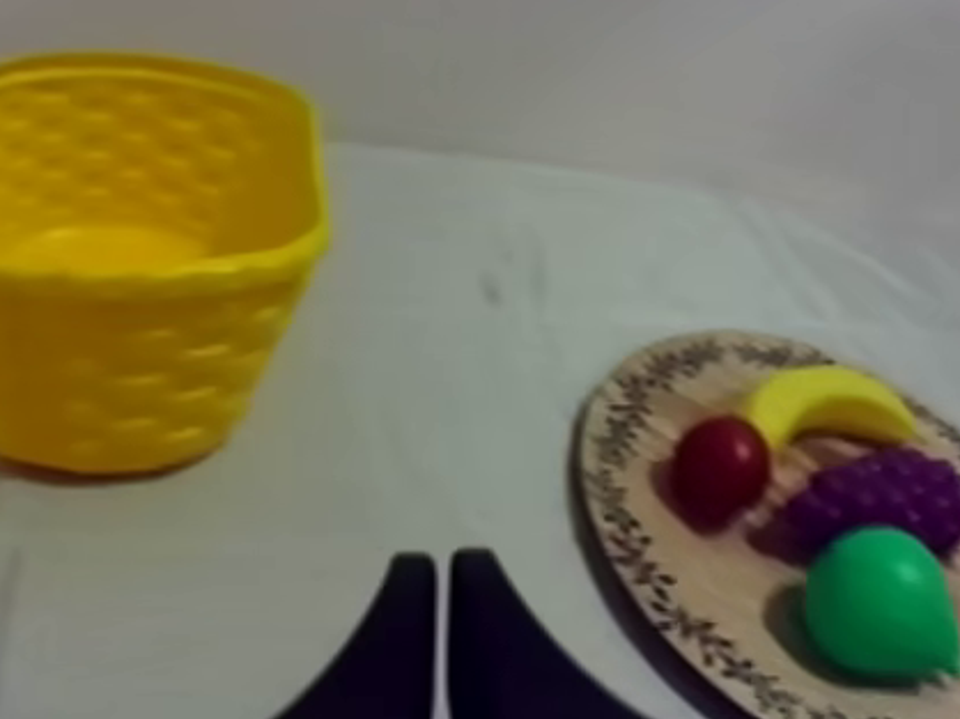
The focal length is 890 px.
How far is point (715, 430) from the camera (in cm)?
41.0
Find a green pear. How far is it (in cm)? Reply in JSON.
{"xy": [883, 630], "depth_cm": 33.2}
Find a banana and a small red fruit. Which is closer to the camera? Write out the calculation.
Banana: pixel (818, 396), depth ≈ 47.3 cm
Small red fruit: pixel (717, 474), depth ≈ 40.1 cm
Compare the depths: 40.1 < 47.3
Answer: small red fruit
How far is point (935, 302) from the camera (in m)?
0.699
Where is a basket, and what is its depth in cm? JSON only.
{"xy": [102, 228], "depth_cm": 50.4}
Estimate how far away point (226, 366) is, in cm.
34.9
